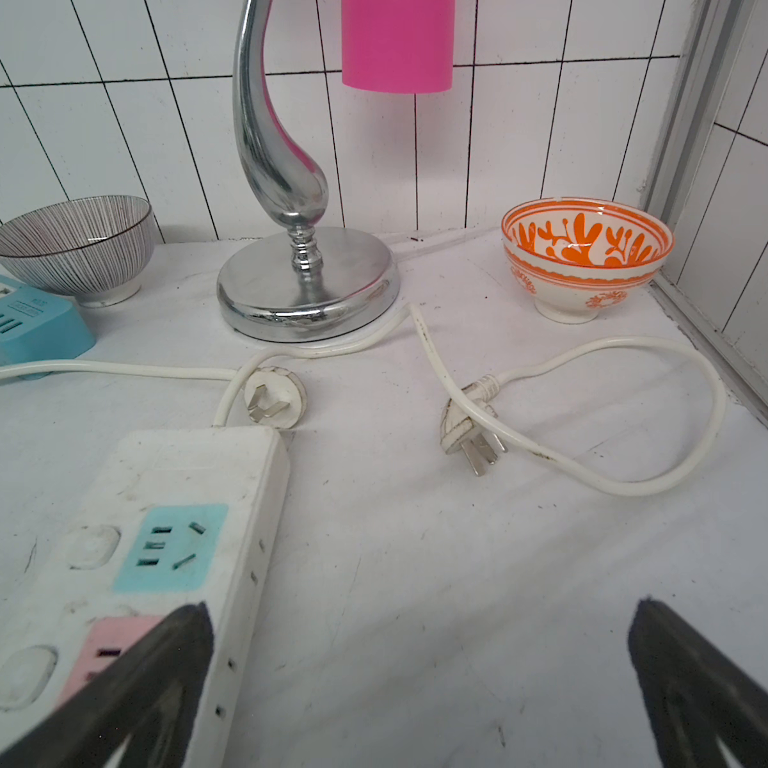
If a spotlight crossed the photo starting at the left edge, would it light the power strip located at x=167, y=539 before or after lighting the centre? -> Before.
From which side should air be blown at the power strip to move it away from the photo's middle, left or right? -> Right.
